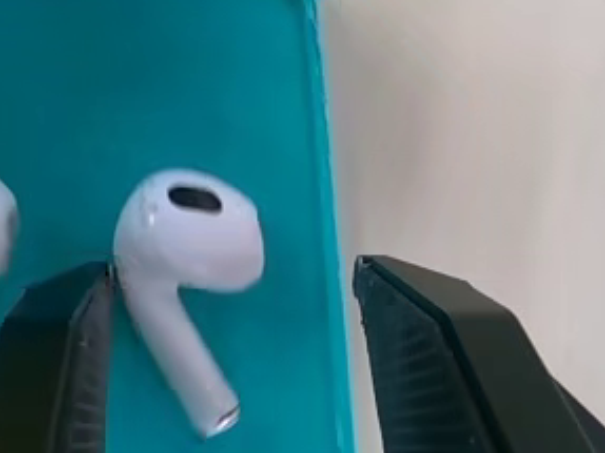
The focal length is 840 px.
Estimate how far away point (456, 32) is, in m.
0.170
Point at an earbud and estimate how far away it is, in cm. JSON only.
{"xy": [190, 230], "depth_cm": 12.5}
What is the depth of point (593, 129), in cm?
17.2
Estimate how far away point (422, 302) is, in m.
0.080
